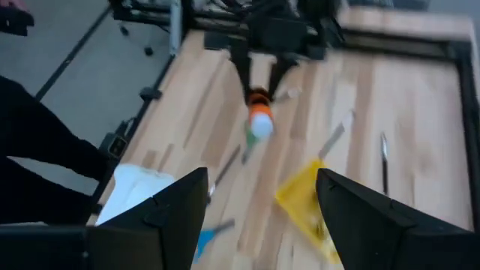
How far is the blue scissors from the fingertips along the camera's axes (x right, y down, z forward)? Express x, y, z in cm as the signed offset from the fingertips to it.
[-7.1, 17.1, 36.2]
